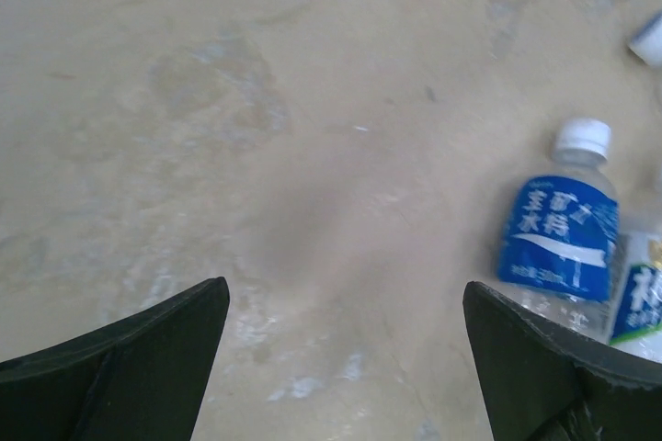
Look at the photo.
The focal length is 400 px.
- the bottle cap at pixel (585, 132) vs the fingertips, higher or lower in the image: higher
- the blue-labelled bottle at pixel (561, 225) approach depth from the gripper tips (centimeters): 6.9
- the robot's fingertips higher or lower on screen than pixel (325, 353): higher
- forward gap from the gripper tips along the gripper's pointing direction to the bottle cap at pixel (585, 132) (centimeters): 12.7
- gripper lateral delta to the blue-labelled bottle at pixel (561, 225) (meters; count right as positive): +0.120
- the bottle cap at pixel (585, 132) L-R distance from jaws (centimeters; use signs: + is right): +14.6
